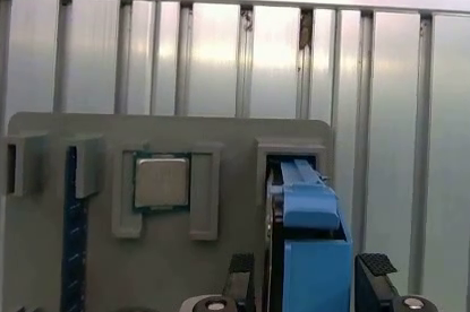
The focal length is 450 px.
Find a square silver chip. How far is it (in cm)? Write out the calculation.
Position in the image: (161, 175)
Opposite edges: (135, 182), (188, 182)
Span in the image = 188 − 135 = 53 px
Physical span ≈ 3.2 cm
Depth = focal length × physical span / span in the image = 450 × 3.2 / 53 = 27.2 cm
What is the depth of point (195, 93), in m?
0.295
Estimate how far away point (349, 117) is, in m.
0.297
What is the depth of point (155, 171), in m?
0.275
